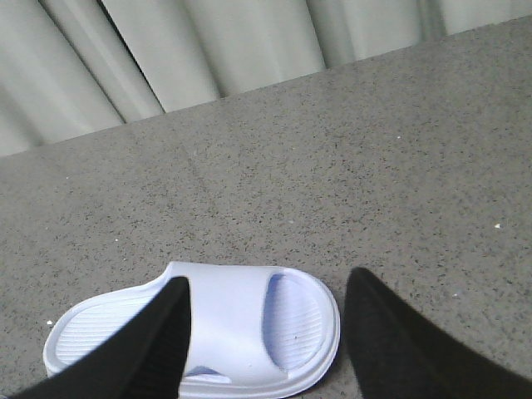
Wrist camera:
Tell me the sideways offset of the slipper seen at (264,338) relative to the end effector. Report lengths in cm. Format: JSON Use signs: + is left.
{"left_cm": 0.2}
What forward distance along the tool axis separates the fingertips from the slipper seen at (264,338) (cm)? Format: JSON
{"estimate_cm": 11.9}
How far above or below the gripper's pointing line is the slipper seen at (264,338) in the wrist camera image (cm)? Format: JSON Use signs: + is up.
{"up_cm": -11.5}
